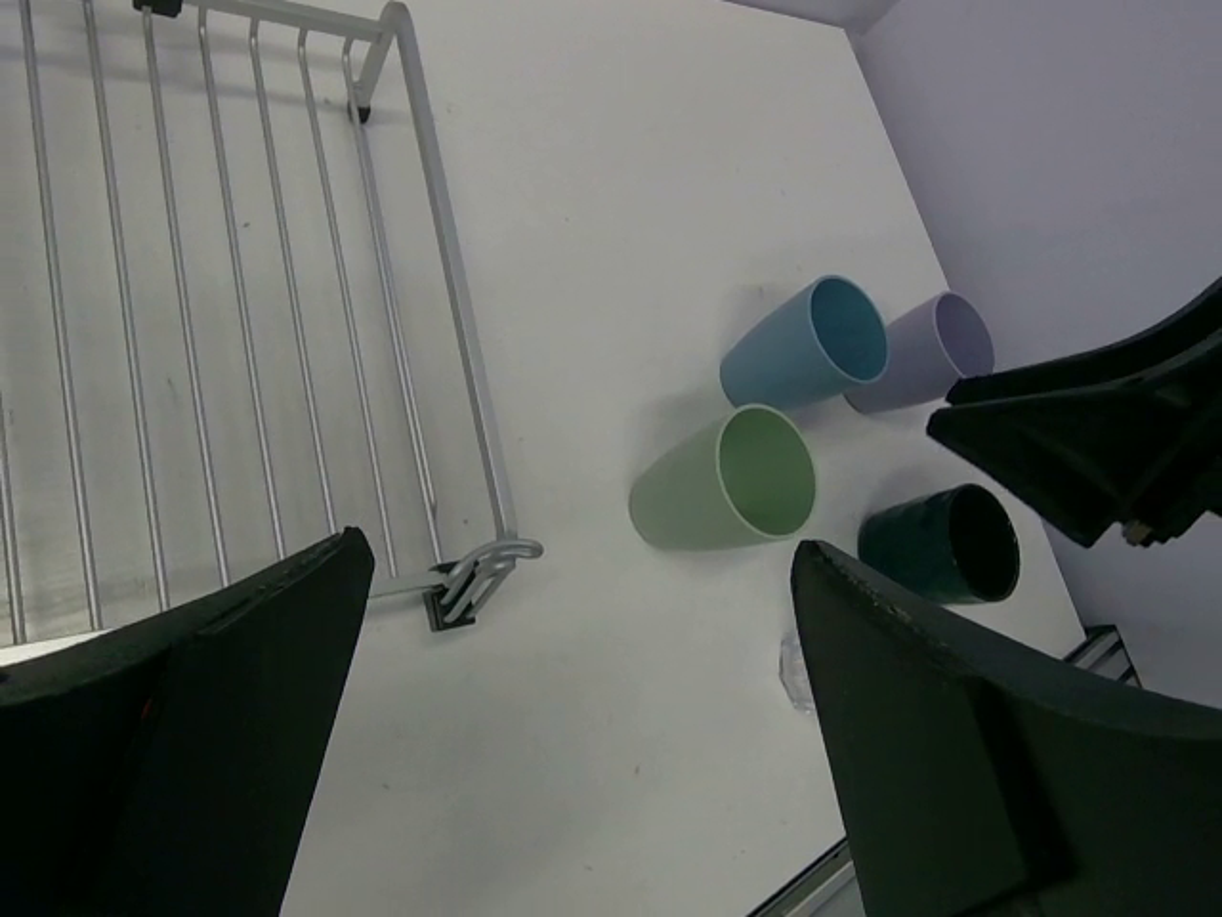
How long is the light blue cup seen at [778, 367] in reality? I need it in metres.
0.120 m.
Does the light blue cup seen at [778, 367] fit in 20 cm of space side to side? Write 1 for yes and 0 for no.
1
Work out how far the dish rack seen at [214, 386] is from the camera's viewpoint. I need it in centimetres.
37.3 cm.
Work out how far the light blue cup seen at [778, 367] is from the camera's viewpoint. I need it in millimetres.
510 mm.
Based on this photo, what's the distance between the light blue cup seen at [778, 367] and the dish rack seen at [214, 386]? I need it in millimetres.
343 mm.
